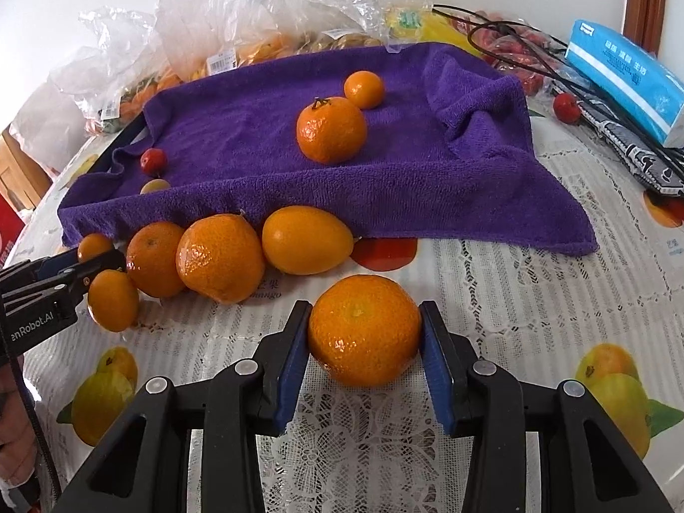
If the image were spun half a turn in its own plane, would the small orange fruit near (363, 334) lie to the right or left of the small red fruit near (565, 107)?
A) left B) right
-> B
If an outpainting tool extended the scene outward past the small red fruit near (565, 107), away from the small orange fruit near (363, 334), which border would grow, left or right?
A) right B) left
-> A
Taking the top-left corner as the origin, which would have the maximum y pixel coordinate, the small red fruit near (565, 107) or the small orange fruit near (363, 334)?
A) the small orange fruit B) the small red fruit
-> A
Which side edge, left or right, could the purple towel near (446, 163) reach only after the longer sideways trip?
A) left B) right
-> A
